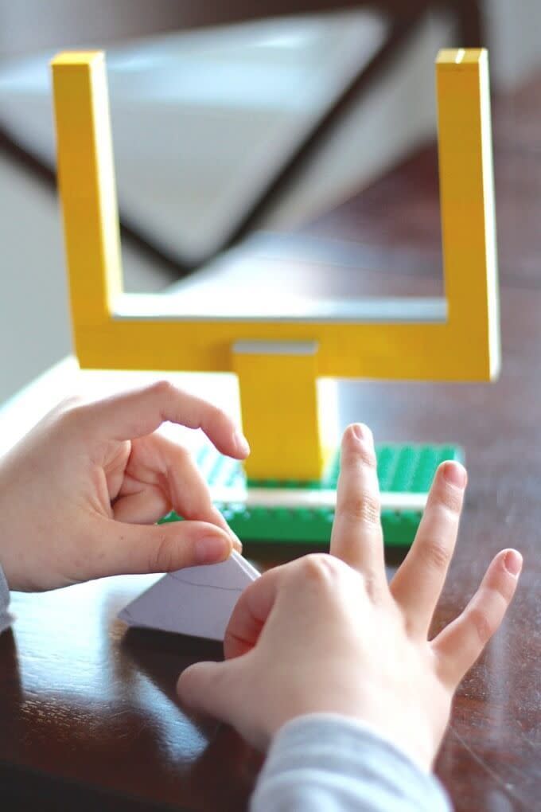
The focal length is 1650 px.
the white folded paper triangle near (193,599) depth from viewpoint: 55 centimeters.
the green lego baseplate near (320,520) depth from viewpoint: 61 centimeters.
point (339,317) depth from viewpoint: 61 centimeters.
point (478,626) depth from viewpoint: 50 centimeters.
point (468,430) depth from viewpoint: 69 centimeters.
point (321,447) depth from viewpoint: 63 centimeters.
